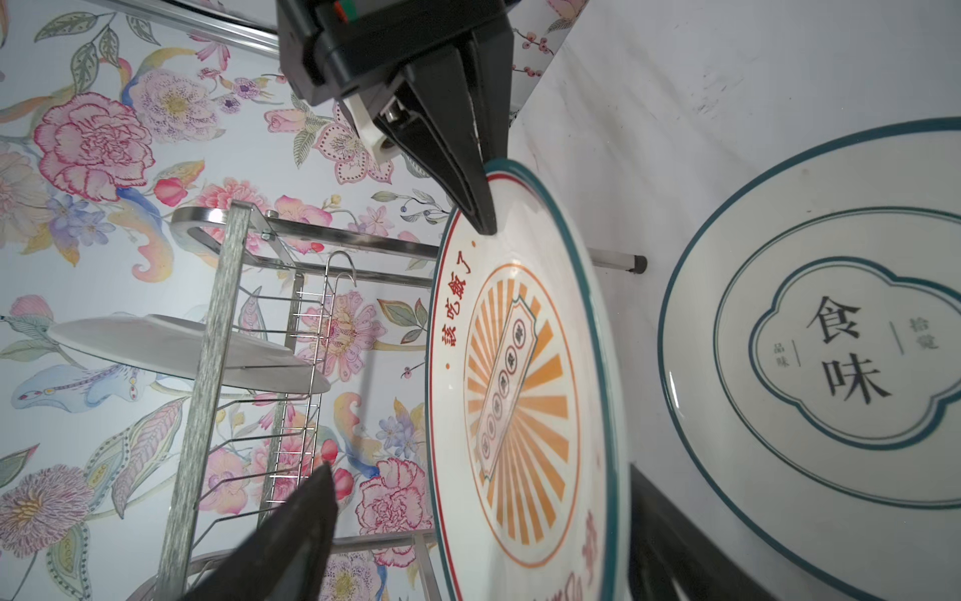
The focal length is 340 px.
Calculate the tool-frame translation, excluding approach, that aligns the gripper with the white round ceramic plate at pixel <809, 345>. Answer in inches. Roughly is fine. right by 8 / down by 1
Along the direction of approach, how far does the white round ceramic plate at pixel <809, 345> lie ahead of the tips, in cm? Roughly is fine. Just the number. 9
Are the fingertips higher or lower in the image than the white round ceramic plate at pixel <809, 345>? lower
